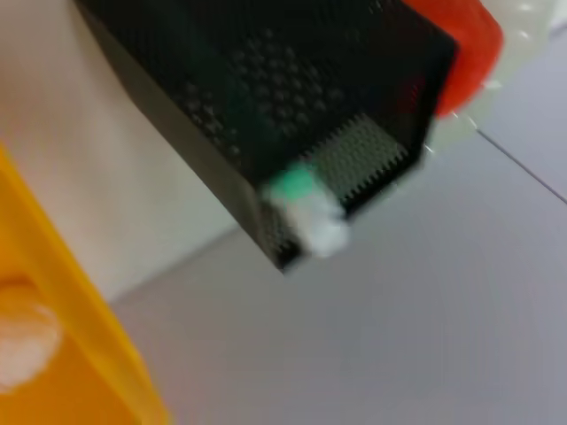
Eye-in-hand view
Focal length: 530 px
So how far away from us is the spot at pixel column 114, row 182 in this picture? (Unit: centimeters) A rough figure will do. Around 27 cm
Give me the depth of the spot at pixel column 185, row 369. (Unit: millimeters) Around 355 mm
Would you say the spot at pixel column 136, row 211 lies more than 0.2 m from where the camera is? Yes
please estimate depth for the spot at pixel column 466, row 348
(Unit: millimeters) Around 374 mm
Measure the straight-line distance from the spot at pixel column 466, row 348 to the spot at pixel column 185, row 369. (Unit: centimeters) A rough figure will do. Around 19 cm
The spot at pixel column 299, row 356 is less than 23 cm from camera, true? No
